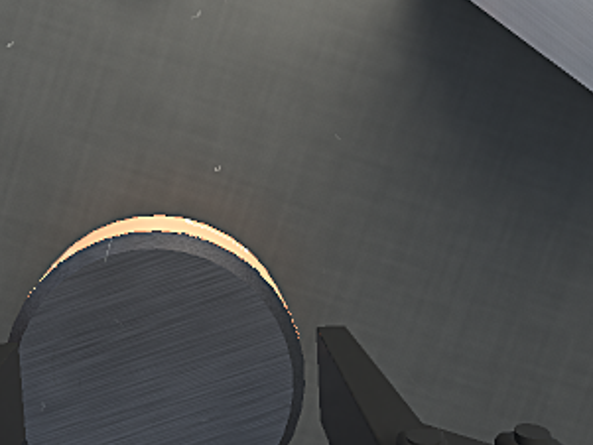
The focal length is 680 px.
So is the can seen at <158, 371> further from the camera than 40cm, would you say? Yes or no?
no
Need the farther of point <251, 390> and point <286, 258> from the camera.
point <286, 258>
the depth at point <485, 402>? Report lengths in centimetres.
24.3cm
